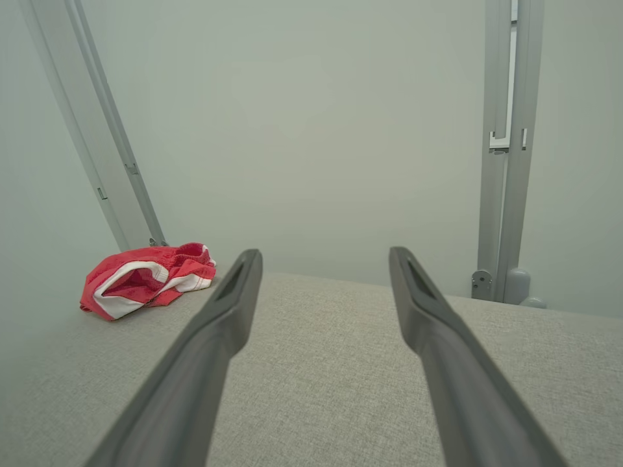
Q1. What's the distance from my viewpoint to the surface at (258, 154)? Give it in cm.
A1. approximately 67.6 centimetres

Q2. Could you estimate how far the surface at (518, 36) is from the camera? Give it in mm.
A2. approximately 403 millimetres

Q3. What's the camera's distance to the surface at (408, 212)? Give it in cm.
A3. approximately 59.4 centimetres

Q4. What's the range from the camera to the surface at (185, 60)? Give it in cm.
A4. approximately 65.0 centimetres

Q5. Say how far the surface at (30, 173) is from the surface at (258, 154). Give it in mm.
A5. approximately 528 millimetres

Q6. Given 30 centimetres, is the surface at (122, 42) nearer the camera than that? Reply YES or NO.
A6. NO

